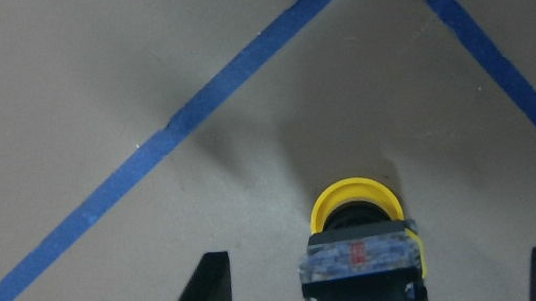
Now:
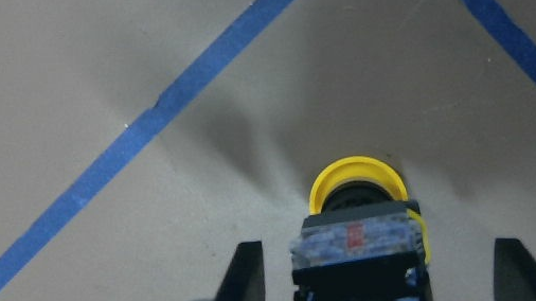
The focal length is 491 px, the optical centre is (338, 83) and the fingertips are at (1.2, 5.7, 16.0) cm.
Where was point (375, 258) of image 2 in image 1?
[377, 273]
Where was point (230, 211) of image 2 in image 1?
[235, 229]
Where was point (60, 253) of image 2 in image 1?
[69, 269]
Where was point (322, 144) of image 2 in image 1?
[324, 166]
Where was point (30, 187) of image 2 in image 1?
[41, 204]
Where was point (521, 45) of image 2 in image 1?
[509, 75]
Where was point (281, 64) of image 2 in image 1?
[286, 90]
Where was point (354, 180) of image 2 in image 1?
[353, 200]
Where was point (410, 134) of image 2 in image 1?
[406, 157]
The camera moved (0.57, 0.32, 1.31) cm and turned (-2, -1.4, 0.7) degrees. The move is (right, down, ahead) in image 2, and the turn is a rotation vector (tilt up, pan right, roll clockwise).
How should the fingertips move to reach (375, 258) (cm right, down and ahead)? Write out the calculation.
Same point in image 1: (377, 273)
Lens distortion: small
Corrected for the turn = (377, 273) rotated by (2, 1.4, -0.7) degrees = (391, 253)
Disparity in x = 391 - 375 = 16 px
Pixels from centre = 391 - 338 = 53 px
Depth = (focal length * move right - pixels from centre * move ahead) / disparity = (491 * 0.57 - 53 * 1.31) / 16 = (279.87 - 69.43) / 16 = 210.44 / 16 = 13.2 cm
Right of the camera = (x - centre x) * depth / focal length = (375 - 338) * 13.2 / 491 = 1.0 cm
Down from the camera = (y - centre y) * depth / focal length = (258 - 83) * 13.2 / 491 = 4.7 cm
From the fingertips = (right, down, depth) - fingertips = (1.0, 4.7, 13.2) - (1.2, 5.7, 16.0) = (-0.2, -1.0, -2.8) cm
Is that point where the fingertips would close? maybe
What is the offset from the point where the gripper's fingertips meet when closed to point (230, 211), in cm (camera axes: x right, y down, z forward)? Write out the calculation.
Same point in image 1: (235, 229)
Lens distortion: small
Corrected for the turn = (235, 229) rotated by (2, 1.4, -0.7) degrees = (250, 211)
Disparity in x = 250 - 230 = 20 px
Pixels from centre = 250 - 338 = -88 px
Depth = (focal length * move right - pixels from centre * move ahead) / disparity = (491 * 0.57 - (-88) * 1.31) / 20 = (279.87 - (-115.28)) / 20 = 395.15 / 20 = 19.8 cm
Right of the camera = (x - centre x) * depth / focal length = (230 - 338) * 19.8 / 491 = -4.4 cm
Down from the camera = (y - centre y) * depth / focal length = (211 - 83) * 19.8 / 491 = 5.2 cm
From the fingertips = (right, down, depth) - fingertips = (-4.4, 5.2, 19.8) - (1.2, 5.7, 16.0) = (-5.6, -0.5, 3.8) cm
Is that point where the fingertips would close? no
